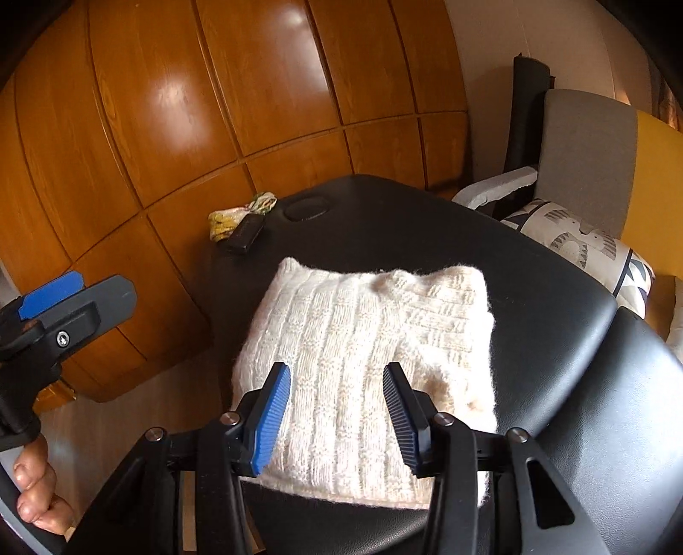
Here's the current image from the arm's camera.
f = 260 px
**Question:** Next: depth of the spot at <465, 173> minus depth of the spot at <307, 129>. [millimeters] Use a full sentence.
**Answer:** The depth of the spot at <465, 173> exceeds that of the spot at <307, 129> by 430 mm.

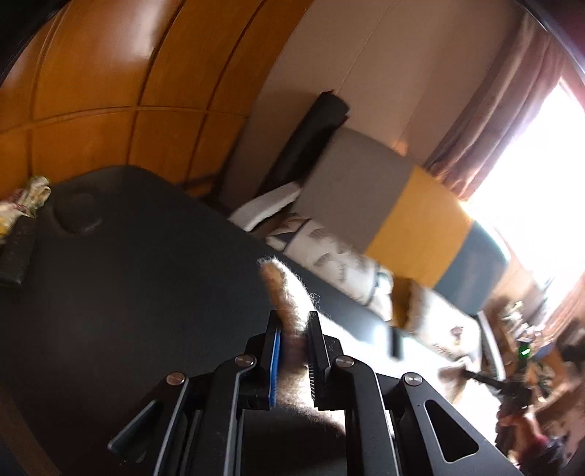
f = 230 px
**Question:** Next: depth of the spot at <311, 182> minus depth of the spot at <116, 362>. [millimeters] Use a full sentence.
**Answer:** The depth of the spot at <311, 182> exceeds that of the spot at <116, 362> by 754 mm.

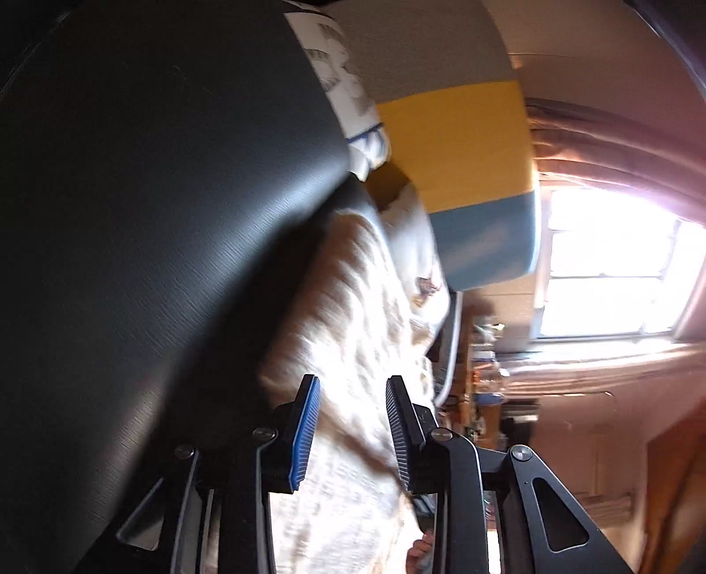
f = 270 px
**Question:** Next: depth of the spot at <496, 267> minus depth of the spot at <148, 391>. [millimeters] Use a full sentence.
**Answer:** The depth of the spot at <496, 267> exceeds that of the spot at <148, 391> by 831 mm.

